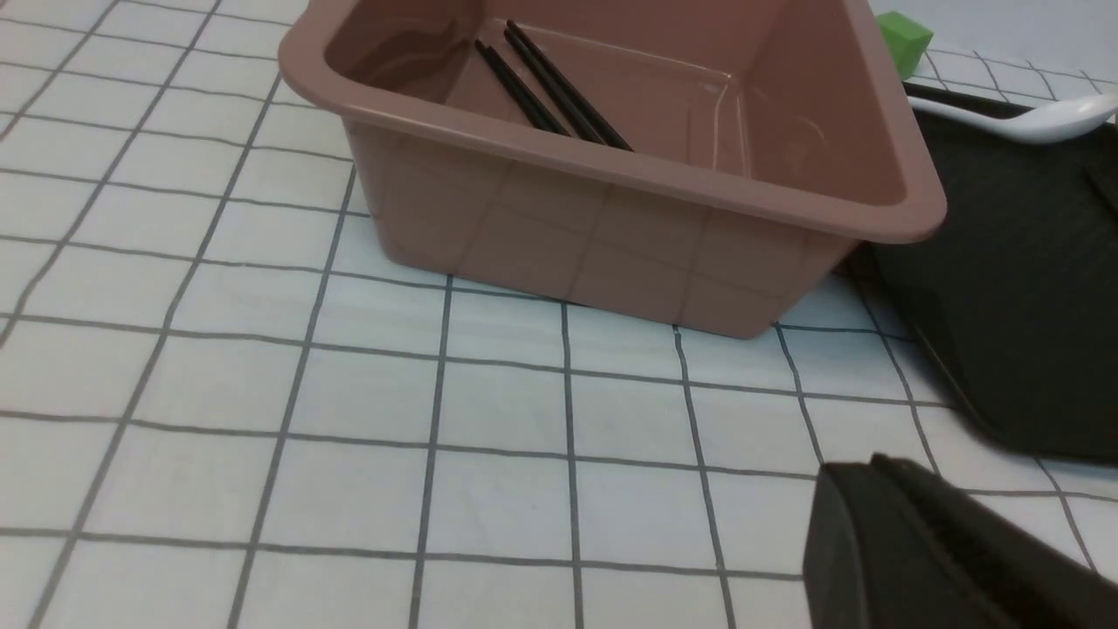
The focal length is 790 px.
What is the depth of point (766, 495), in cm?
27.5
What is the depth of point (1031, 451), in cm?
30.4
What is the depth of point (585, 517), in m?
0.255
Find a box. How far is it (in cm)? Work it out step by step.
Position in the image: (612, 237)
Endpoints: (357, 169), (935, 169)
Apparent size = 935 - 357 = 578 px
Real size ~ 20.3 cm
Depth = focal length * real size / apparent size = 790 * 20.3 / 578 = 27.7 cm
